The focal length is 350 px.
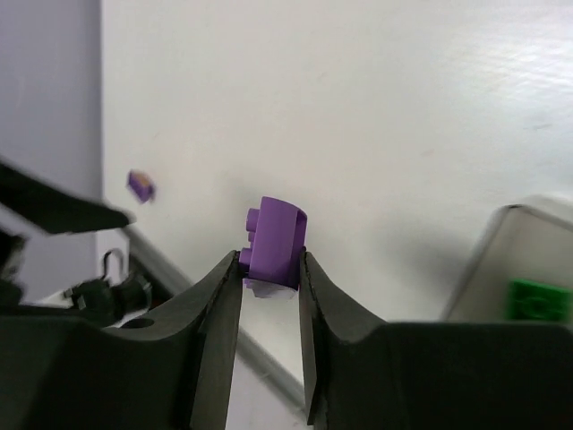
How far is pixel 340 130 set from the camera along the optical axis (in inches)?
12.94

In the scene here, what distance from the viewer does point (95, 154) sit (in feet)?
2.639

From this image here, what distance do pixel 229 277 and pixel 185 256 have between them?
473 millimetres

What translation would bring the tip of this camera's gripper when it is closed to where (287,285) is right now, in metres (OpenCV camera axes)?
(0.007, 0.008, -0.016)

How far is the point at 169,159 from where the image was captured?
0.554 meters

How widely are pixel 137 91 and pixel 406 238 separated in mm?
524

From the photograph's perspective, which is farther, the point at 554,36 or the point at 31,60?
the point at 31,60

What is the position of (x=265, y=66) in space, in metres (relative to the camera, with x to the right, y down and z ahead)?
(-0.023, -0.169, 0.384)

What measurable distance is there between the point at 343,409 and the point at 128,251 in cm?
74.3

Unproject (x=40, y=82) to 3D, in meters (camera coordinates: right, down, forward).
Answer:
(-0.487, -0.272, 0.686)

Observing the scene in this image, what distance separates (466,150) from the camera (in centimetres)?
25.6

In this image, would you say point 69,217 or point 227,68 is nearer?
point 69,217

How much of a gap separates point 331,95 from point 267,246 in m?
0.242

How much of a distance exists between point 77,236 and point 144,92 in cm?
46.1

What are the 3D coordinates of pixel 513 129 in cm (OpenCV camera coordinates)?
(15.3, -6.1, 23.4)

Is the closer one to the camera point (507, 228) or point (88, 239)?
point (507, 228)

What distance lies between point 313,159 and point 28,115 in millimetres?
657

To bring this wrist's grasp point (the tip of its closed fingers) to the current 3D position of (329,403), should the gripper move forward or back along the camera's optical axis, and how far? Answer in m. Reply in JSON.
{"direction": "back", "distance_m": 0.086}

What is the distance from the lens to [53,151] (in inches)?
29.33

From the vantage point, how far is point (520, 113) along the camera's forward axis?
0.230 m

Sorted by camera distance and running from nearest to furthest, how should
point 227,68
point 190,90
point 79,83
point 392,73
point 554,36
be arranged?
point 554,36, point 392,73, point 227,68, point 190,90, point 79,83

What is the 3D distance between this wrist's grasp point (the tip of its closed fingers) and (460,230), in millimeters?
183

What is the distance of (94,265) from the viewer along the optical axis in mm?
905

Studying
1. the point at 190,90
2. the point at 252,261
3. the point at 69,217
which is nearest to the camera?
the point at 252,261

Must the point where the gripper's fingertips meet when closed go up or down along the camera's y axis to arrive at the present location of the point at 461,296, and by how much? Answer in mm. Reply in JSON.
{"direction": "down", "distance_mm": 43}

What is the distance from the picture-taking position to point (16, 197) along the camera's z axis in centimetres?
23.7

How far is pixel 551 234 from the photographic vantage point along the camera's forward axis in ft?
0.746
